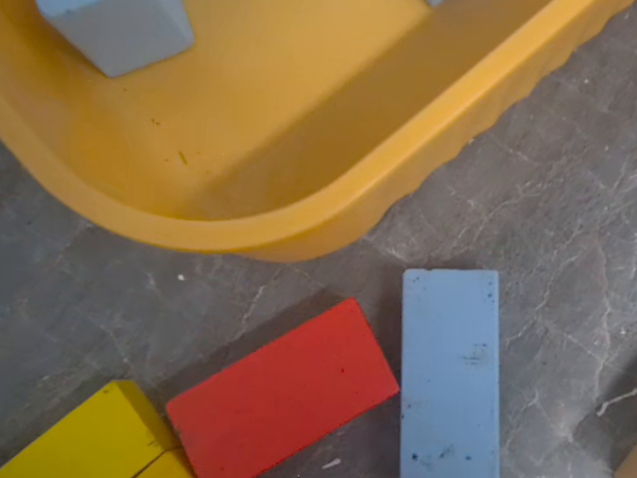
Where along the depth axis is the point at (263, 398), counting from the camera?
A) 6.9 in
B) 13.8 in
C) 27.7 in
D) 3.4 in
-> A
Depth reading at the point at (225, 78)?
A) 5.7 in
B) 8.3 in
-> B
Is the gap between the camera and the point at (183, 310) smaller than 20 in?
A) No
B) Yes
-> B
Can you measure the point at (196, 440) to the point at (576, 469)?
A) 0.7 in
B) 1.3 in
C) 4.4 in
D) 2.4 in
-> C
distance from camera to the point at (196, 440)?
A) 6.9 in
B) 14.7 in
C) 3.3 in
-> A
